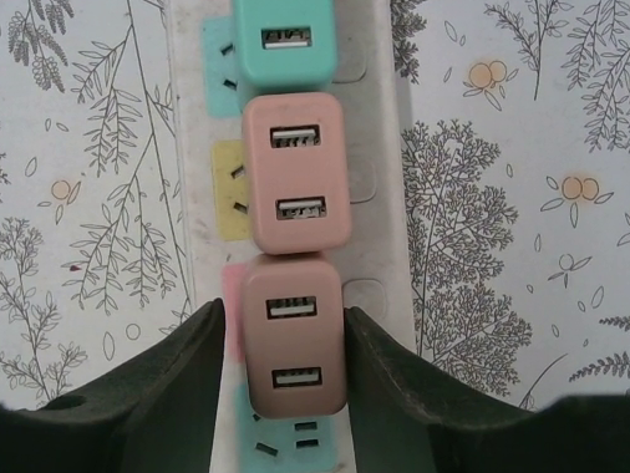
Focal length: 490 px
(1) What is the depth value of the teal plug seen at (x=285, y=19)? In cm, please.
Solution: approximately 12.3 cm
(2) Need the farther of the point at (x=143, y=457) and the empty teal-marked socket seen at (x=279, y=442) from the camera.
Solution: the empty teal-marked socket seen at (x=279, y=442)
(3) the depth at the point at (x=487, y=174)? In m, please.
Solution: approximately 0.209 m
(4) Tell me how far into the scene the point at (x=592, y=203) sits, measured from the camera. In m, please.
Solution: approximately 0.215 m
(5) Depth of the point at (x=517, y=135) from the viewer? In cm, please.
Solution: approximately 21.1 cm
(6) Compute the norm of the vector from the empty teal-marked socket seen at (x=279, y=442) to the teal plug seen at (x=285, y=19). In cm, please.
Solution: approximately 13.3 cm
